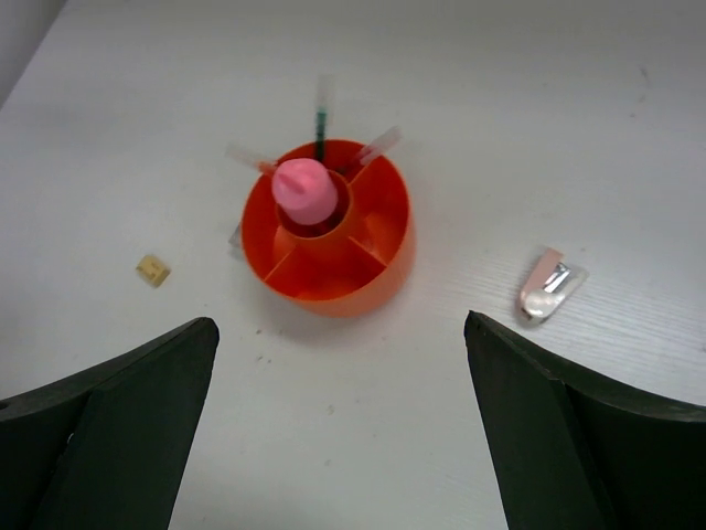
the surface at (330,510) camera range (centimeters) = 37.9
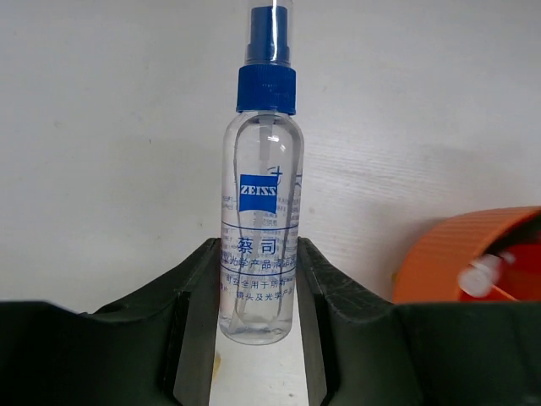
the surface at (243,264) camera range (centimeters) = 11.8
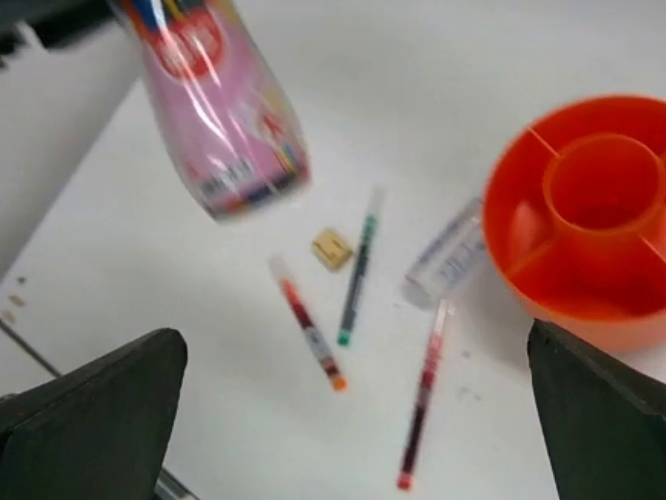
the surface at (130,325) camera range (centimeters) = 60.0
